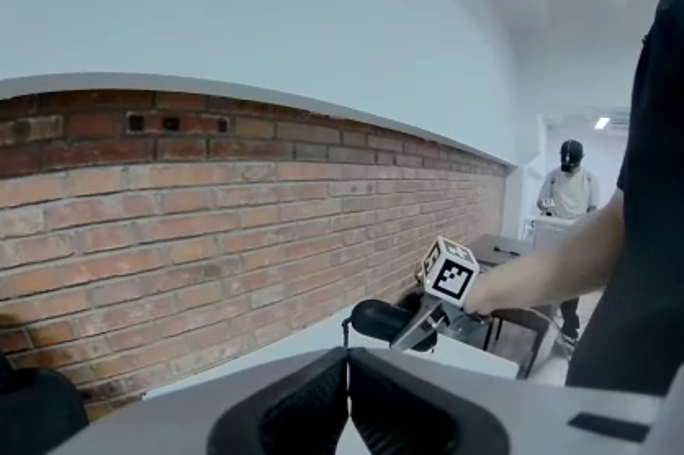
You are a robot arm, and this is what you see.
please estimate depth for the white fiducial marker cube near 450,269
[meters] It's 0.345m away.
